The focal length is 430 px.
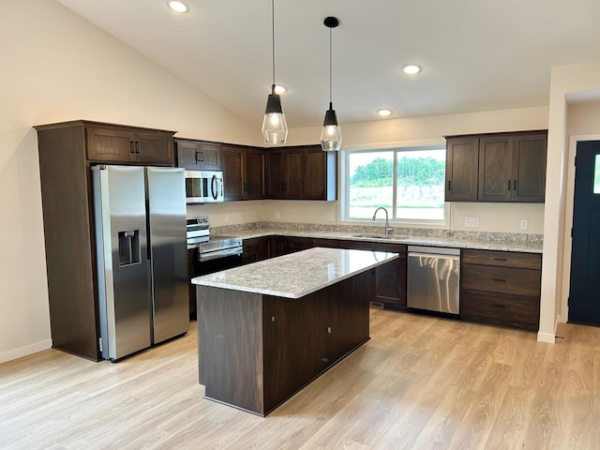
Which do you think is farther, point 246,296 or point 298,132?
point 298,132

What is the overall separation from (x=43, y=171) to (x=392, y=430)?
369cm

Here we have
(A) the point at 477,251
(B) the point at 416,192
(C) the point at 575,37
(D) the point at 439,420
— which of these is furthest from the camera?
(B) the point at 416,192

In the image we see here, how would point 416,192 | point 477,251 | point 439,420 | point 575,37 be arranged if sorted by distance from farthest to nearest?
1. point 416,192
2. point 477,251
3. point 575,37
4. point 439,420

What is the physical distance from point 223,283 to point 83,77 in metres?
2.88

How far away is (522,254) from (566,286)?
91 cm

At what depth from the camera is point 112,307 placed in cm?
377

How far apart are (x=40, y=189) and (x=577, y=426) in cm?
468

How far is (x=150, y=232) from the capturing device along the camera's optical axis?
401 cm

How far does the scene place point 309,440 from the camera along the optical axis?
260cm

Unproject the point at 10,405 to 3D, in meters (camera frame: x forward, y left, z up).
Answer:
(3.07, 2.07, -1.29)

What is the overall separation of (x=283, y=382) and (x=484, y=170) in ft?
10.6

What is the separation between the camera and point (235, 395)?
9.80 ft

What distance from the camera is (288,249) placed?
5.98 m

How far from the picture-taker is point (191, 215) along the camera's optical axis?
18.0 feet

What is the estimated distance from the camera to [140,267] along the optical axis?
394cm

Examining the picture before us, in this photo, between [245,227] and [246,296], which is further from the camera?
[245,227]

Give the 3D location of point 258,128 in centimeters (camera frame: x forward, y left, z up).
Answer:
(657, 64, 147)

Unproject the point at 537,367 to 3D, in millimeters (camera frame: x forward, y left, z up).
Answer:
(3592, -1989, -1196)

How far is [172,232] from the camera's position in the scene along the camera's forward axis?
4.25 metres

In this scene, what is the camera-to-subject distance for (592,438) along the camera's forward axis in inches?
102

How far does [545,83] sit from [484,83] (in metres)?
0.56

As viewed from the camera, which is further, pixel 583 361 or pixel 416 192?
pixel 416 192
